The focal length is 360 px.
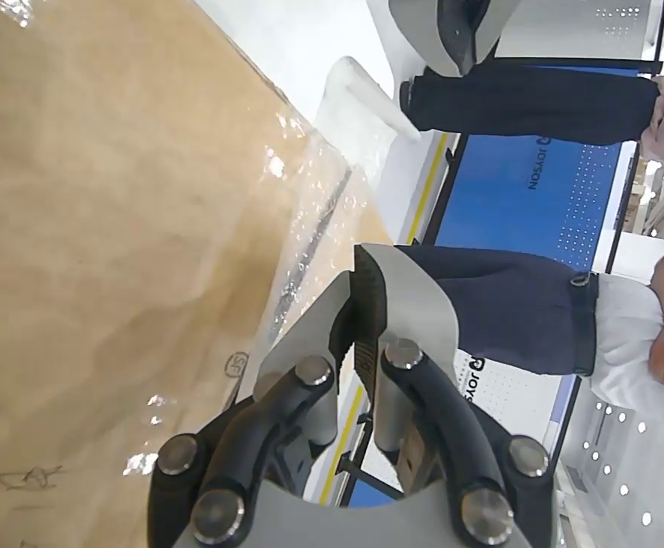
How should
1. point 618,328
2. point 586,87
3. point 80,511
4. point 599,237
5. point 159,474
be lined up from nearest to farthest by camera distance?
point 159,474 < point 80,511 < point 618,328 < point 586,87 < point 599,237

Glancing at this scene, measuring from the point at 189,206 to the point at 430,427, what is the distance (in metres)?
0.09

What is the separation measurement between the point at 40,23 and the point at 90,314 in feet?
0.23

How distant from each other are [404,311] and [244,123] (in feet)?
0.28

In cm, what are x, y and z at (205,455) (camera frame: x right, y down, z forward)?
(-2.4, 3.5, 7.4)

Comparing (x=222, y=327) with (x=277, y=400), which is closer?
(x=277, y=400)

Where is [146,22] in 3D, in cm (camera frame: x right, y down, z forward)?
(-4.9, -6.5, 9.2)

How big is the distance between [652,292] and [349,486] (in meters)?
2.20

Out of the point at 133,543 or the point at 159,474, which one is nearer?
the point at 159,474

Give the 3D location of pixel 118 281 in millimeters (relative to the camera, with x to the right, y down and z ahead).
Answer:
(-60, 3, 106)

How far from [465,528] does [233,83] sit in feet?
0.43

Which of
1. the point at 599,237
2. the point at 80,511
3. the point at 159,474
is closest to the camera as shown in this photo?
the point at 159,474

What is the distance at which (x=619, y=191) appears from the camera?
5.045 ft

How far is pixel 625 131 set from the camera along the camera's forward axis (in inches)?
39.26

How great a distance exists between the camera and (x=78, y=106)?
85mm

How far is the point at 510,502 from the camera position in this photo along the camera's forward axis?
62 mm

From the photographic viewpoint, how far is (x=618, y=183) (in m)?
1.54

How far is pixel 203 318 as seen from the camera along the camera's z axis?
5.30 inches

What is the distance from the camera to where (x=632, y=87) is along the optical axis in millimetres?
954

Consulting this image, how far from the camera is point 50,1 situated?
7.6cm

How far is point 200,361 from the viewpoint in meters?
0.14

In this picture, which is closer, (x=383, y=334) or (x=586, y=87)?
(x=383, y=334)

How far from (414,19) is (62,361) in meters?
0.14
